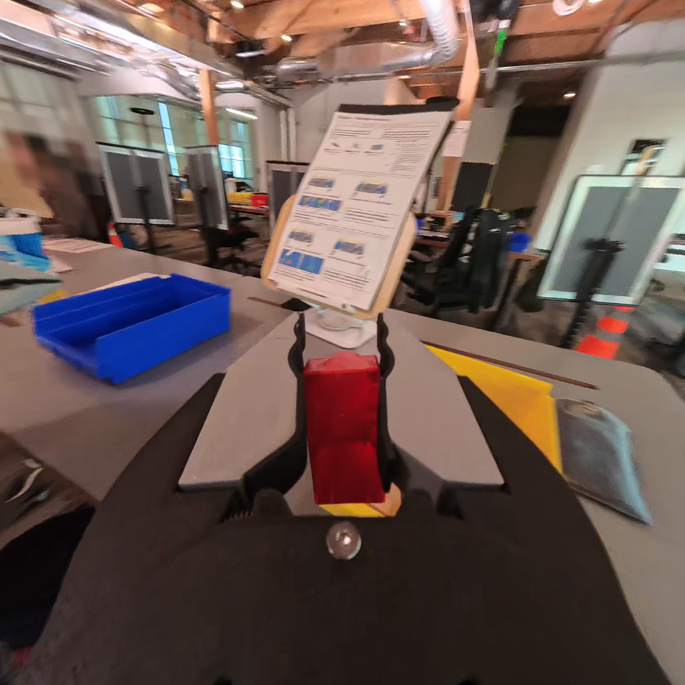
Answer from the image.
Q1. Work out how far the spot at pixel x=404, y=41 is from the camera's viewpoint. Measure in millimeters. Tell me briefly.
A1. Somewhere near 4508 mm.

Q2. Find how much deeper the spot at pixel x=654, y=77 is than the spot at pixel x=79, y=388 in this image. Measure in millimeters. Tell me briefly.
A2. Looks like 3888 mm.

Q3. How far is the spot at pixel x=654, y=77 from the spot at pixel x=514, y=346, in millimeters? Tell me briefly.
A3. approx 6965 mm

Q4. Say whether the spot at pixel x=603, y=97 sits closer to the lens than the spot at pixel x=224, y=419 does. True or false?
A4. False

